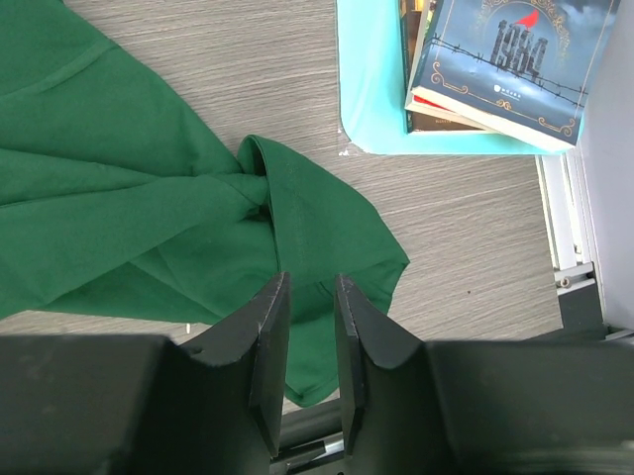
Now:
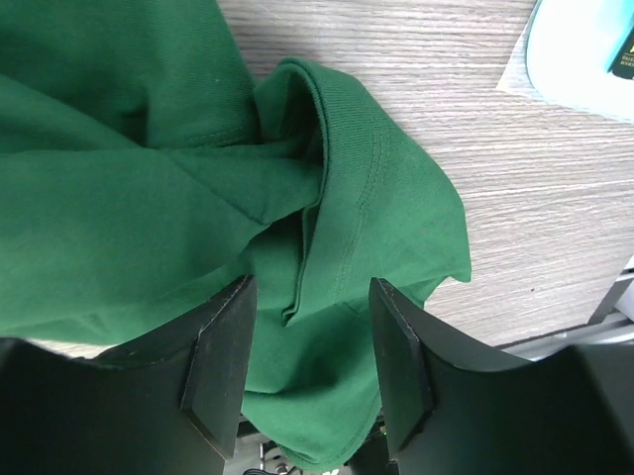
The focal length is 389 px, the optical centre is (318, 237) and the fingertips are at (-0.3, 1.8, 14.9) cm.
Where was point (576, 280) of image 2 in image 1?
[508, 280]
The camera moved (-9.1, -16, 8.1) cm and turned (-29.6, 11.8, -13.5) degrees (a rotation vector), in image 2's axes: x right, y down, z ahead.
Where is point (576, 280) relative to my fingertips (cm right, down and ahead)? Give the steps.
Same point in image 1: (508, 280)
Lens distortion: small
Without the rotation = (508, 280) rotated by (29.6, -11.8, 13.5) degrees = (432, 111)
Disparity in y = 111 - 280 = -169 px
Pixels from centre = 111 - 237 = -126 px
Depth = (focal length * move down - pixels from centre * move ahead) / disparity = (389 * (-16) - (-126) * 8.1) / (-169) = (-6224 - (-1020.6)) / (-169) = -5203.4 / (-169) = 30.8 cm
Right of the camera: about 20.6 cm
Down from the camera: about 3.5 cm
Offset = (right, down, depth) - fingertips = (20.6, 3.5, 30.8) - (-0.3, 1.8, 14.9) = (20.9, 1.7, 15.9) cm
Between the fingers? no
